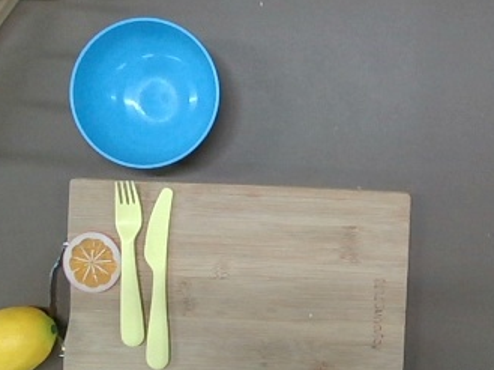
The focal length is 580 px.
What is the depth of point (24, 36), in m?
0.574
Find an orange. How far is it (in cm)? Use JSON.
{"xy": [90, 257], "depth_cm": 55.7}
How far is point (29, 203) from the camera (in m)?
0.573
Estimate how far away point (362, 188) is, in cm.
57.3
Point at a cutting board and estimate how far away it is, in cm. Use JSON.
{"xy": [287, 275], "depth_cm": 56.2}
